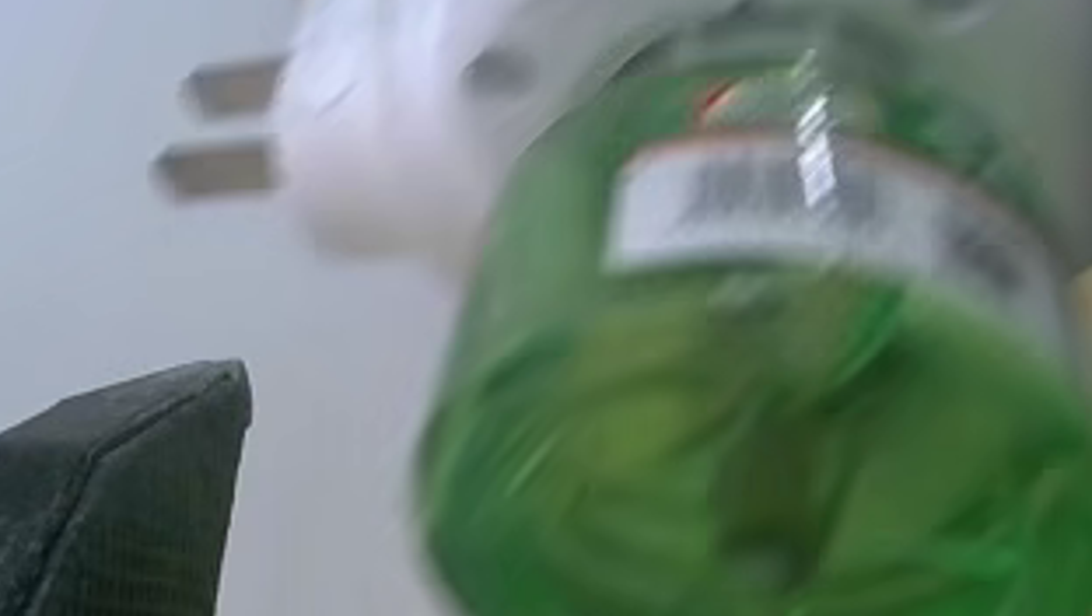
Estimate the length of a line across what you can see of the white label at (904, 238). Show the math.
Actual span ~ 3.1 cm
Opposite edges: (621, 180), (1060, 271)
Apparent span = sqrt((1060 - 621)**2 + (271 - 180)**2) = 448 px
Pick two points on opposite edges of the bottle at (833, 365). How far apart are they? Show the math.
Actual span ~ 4.5 cm
Opposite edges: (417, 459), (1070, 313)
Apparent span = sqrt((1070 - 417)**2 + (459 - 313)**2) = 669 px
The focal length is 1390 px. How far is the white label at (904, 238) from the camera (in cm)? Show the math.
Distance = focal length * actual span / apparent span = 1390 * 3.1 / 448 = 9.6 cm
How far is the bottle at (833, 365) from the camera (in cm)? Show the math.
Distance = focal length * actual span / apparent span = 1390 * 4.5 / 669 = 9.3 cm
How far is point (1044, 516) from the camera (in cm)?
9.1
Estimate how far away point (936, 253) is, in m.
0.09
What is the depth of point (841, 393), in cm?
8.8
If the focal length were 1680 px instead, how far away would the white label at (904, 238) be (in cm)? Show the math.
Distance = focal length * actual span / apparent span = 1680 * 3.1 / 448 = 11.6 cm
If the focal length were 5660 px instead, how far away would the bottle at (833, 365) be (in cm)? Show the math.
Distance = focal length * actual span / apparent span = 5660 * 4.5 / 669 = 38.1 cm
